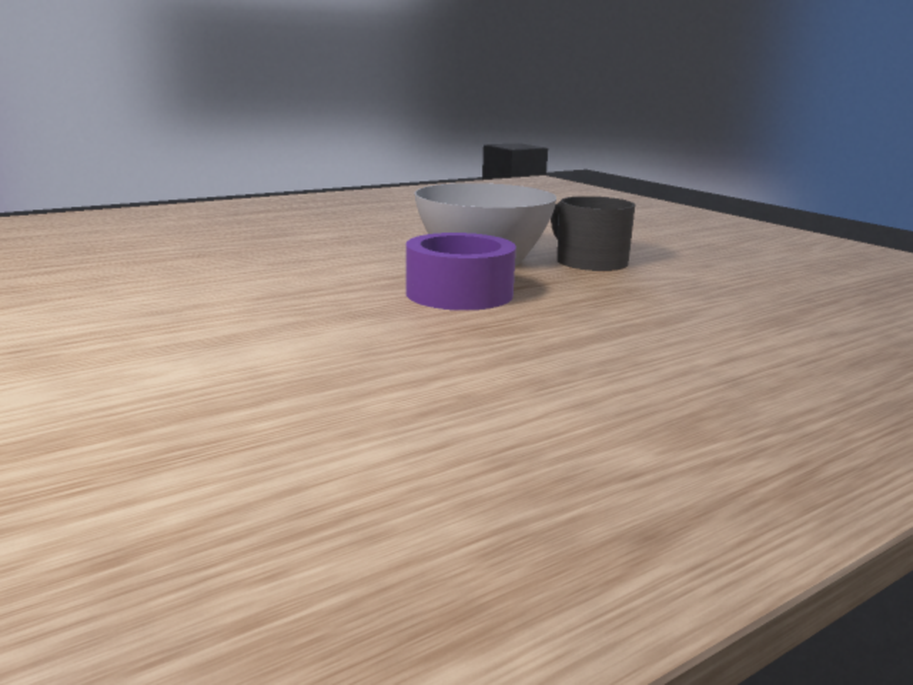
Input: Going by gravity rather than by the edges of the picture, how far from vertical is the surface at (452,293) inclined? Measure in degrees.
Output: 0 deg
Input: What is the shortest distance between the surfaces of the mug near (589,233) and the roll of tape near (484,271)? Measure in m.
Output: 0.113 metres
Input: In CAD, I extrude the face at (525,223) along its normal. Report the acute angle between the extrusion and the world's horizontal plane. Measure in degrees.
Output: 18 deg
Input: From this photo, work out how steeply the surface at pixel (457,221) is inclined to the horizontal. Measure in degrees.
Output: 72 deg
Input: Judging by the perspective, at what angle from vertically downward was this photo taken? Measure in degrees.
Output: 70 deg
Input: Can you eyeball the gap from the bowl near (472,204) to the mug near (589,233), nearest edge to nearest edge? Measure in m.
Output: 0.007 metres
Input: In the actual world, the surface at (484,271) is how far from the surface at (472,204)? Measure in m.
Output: 0.253 metres
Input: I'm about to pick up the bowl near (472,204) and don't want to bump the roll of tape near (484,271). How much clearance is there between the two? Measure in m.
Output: 0.016 metres
